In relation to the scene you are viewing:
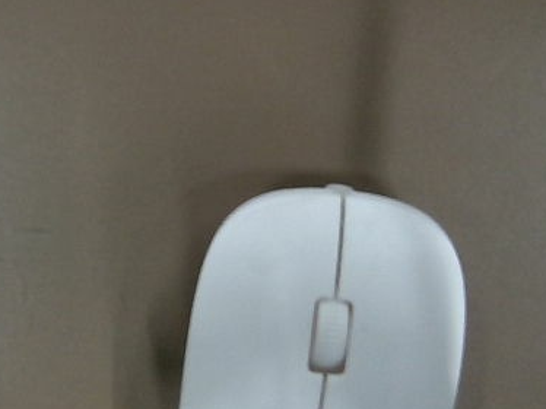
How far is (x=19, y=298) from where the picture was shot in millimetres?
154

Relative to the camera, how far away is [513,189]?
151mm

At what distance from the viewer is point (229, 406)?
0.464ft

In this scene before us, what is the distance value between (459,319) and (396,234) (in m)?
0.022

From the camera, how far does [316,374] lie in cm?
14.0

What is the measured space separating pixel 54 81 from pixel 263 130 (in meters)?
0.045

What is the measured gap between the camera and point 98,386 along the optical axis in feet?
0.535

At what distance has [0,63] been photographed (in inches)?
5.36

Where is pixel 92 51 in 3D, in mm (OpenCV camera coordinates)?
(-37, -31, 136)

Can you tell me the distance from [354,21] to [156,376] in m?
0.093

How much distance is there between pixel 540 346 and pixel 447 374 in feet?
0.110

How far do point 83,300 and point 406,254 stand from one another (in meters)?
0.073

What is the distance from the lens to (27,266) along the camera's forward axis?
15.1 cm

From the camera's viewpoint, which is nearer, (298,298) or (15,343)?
(298,298)

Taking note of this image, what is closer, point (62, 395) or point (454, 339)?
point (454, 339)

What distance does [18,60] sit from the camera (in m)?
0.136

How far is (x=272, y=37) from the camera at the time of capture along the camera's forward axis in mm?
137

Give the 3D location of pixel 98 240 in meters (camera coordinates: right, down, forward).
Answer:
(-0.039, 0.008, 0.150)

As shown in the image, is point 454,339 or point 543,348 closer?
point 454,339

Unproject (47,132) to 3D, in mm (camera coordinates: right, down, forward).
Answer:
(-48, -15, 141)

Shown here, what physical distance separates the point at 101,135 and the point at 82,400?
68mm
